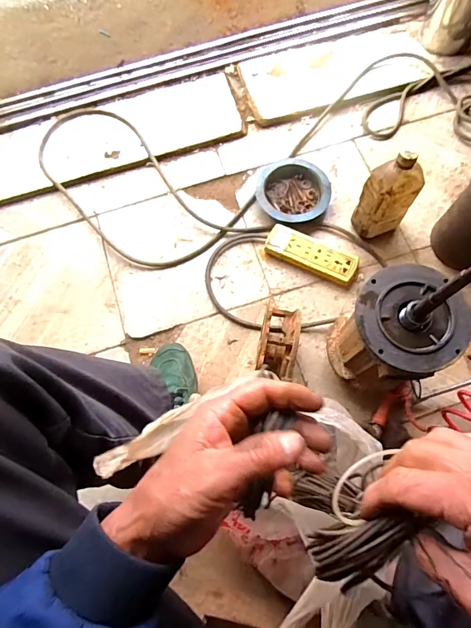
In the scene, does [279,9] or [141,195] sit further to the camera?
[279,9]

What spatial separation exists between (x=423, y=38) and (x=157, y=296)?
2.990ft

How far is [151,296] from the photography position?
815mm

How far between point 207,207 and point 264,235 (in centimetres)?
14.1

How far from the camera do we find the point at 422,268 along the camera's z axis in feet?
1.761

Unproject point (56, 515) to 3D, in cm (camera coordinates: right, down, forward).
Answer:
(-13.3, 15.0, 29.4)

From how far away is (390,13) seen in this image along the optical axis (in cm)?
100.4

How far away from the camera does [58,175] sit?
893mm

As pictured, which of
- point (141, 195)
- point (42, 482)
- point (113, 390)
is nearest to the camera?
point (42, 482)

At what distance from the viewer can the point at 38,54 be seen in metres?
0.954

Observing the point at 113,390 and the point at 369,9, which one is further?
the point at 369,9

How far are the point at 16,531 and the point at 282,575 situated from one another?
43.4 centimetres

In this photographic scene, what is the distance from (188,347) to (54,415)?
45.7 cm

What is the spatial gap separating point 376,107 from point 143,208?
59.6 cm

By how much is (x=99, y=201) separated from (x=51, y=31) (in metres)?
0.472

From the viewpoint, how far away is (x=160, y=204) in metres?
0.880

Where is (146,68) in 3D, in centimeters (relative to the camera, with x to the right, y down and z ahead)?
(-21.9, -60.7, 98.1)

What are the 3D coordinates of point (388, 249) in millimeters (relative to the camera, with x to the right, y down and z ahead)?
(317, -133, 821)

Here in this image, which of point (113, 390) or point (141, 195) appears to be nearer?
point (113, 390)

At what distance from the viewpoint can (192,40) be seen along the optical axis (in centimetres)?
100.0

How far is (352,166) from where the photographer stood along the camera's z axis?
2.917 feet

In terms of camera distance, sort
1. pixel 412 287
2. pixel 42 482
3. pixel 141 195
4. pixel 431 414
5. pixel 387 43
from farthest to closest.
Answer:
1. pixel 387 43
2. pixel 141 195
3. pixel 431 414
4. pixel 412 287
5. pixel 42 482

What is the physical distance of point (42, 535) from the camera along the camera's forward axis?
0.943 ft
